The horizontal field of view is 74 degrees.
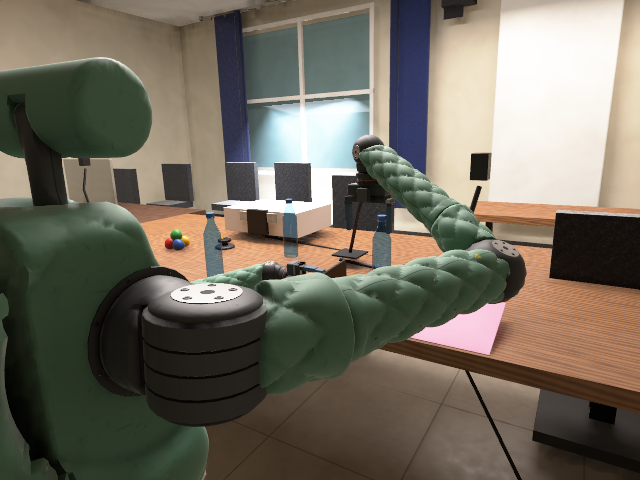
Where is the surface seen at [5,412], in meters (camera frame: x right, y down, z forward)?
(-0.280, 0.154, 0.379)

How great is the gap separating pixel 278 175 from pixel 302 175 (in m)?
0.35

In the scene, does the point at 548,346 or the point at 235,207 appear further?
the point at 235,207

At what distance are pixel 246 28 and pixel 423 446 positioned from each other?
557.8 cm

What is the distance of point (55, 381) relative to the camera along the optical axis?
42.9cm

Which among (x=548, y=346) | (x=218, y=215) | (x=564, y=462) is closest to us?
(x=548, y=346)

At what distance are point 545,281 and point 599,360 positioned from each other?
587 mm

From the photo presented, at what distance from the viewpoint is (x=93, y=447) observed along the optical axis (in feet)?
1.55

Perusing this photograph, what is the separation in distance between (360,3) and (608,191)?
3.38 metres

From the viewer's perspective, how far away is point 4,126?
1.701ft

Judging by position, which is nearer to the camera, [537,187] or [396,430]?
[396,430]

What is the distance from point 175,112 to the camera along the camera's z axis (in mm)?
6604

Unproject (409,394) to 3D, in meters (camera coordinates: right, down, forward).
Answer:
(0.457, 0.789, 2.174)

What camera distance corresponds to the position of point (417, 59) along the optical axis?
179.05 inches

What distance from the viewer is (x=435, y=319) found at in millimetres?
613

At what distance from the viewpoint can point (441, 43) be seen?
4623mm

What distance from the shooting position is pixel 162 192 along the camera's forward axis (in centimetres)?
654.4

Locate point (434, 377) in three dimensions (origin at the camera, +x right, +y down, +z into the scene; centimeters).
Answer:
(62.4, 75.0, 232.0)

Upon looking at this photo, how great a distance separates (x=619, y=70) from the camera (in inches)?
153.09

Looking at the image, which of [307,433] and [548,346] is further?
[307,433]

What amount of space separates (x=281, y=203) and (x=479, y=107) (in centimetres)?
308.4

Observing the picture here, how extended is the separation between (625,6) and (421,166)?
7.348 ft

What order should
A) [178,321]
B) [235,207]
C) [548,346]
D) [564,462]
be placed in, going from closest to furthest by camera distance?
[178,321] → [548,346] → [564,462] → [235,207]
